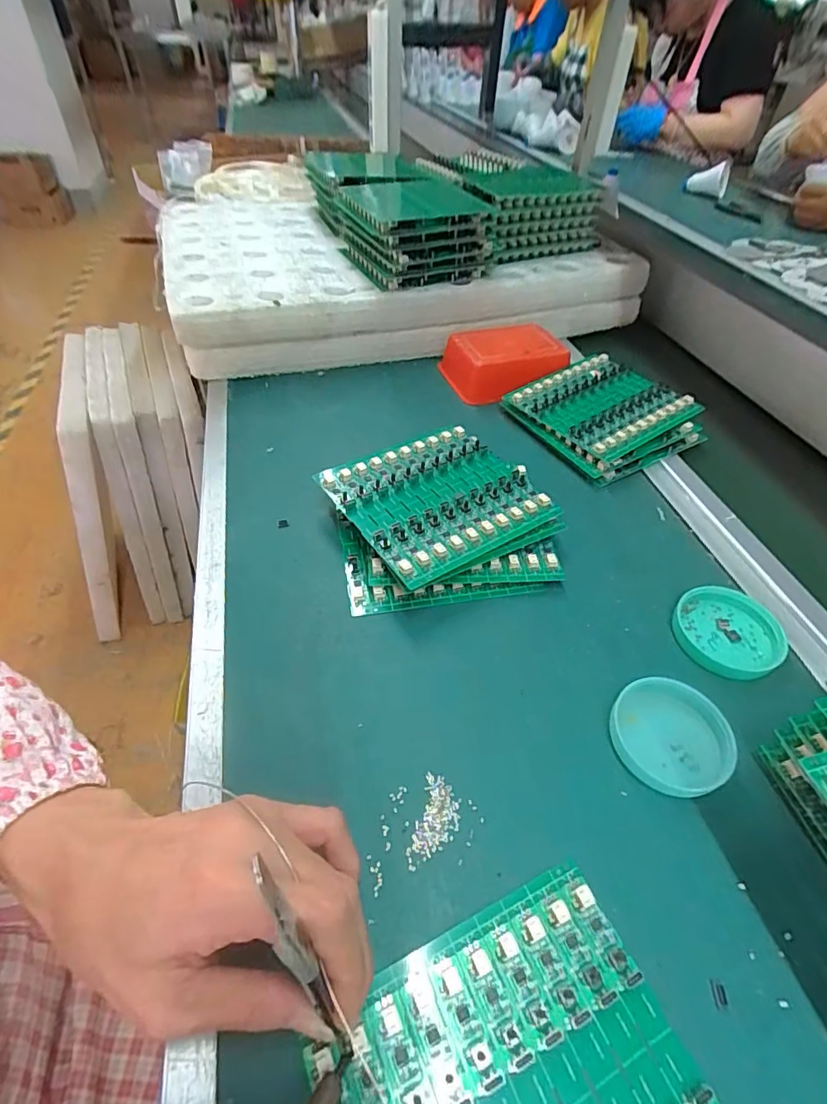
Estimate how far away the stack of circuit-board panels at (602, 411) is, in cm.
50.3
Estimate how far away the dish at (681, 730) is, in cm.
29.1
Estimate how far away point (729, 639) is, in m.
0.336
